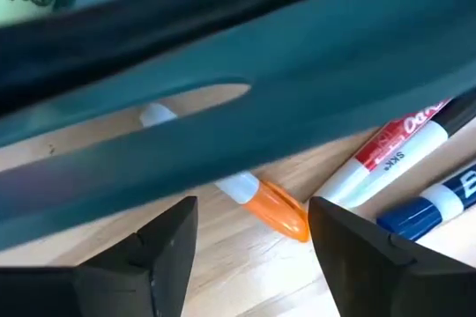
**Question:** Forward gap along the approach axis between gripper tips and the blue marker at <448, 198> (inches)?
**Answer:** approximately 0.8 inches

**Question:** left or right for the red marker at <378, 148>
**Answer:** right

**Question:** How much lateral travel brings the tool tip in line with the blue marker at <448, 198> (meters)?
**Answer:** right: 0.091 meters

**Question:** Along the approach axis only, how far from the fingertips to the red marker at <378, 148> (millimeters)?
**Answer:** approximately 16 millimeters

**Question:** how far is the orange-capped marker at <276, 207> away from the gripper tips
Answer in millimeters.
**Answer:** approximately 12 millimeters

